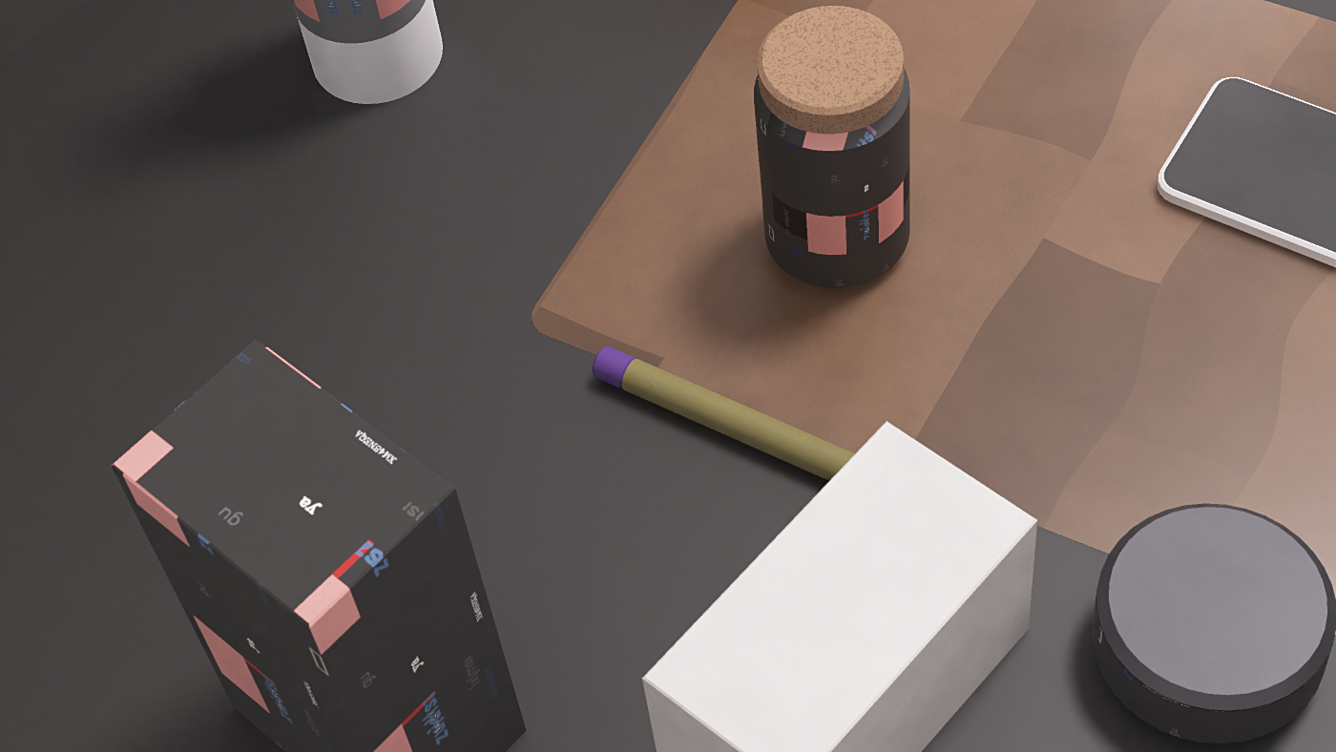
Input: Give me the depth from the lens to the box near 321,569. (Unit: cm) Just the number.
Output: 74.6
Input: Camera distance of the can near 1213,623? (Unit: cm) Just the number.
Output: 86.3
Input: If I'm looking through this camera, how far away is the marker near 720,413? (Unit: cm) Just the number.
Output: 95.8
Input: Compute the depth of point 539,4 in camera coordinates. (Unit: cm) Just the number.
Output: 111.0
